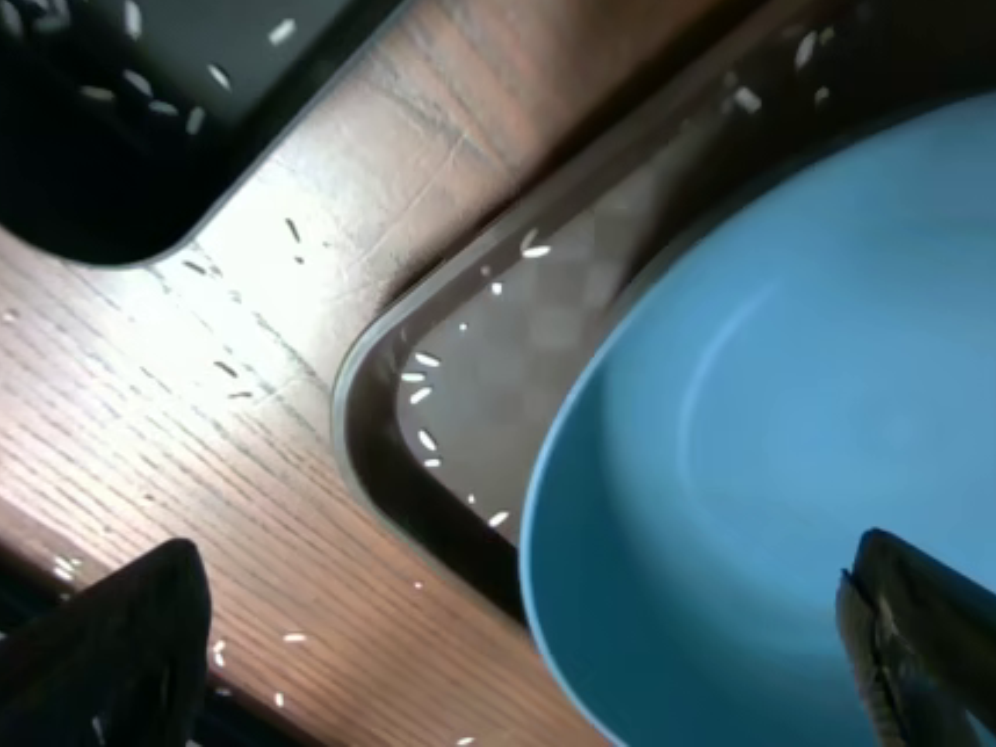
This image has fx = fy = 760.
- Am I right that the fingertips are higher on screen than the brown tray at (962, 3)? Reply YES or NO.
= NO
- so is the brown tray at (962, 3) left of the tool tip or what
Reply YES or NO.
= NO
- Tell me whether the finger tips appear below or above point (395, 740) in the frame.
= above
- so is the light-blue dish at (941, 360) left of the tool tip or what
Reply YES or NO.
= NO
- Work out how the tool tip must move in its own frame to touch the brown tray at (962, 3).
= right: 9.1 centimeters; up: 6.8 centimeters; forward: 9.5 centimeters
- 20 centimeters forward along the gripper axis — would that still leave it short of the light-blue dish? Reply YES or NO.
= NO
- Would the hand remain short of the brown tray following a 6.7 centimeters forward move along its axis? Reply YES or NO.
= YES
